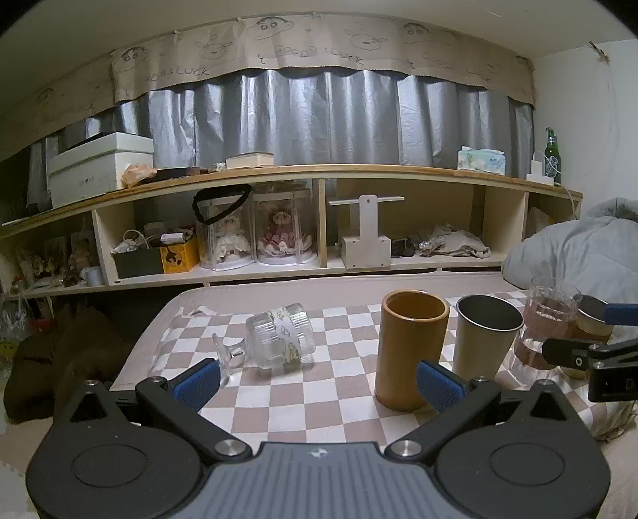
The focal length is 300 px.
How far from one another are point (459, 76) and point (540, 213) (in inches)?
25.86

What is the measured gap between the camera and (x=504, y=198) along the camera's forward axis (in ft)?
2.988

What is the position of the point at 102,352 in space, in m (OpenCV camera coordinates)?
(-0.479, 0.136, 0.523)

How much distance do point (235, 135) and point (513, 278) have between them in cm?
105.4

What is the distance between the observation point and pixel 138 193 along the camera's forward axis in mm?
695

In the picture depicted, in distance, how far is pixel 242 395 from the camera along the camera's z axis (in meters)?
0.338

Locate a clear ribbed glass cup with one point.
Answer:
(279, 343)

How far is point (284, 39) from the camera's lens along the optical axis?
790mm

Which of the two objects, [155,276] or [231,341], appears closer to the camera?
[231,341]

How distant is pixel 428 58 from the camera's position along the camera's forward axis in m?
0.847

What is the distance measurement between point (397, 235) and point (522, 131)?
85.3cm

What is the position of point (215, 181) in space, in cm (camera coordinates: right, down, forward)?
(-27.2, -29.0, 71.7)

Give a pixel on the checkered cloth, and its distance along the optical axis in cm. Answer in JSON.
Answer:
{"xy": [319, 399], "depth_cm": 33.4}

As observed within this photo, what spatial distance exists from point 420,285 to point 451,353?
1.235 ft

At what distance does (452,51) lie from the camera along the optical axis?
83.0cm

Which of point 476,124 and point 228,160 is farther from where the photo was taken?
point 476,124

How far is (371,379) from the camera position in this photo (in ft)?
1.184

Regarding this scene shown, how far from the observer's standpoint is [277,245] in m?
0.876

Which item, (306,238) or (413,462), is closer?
(413,462)
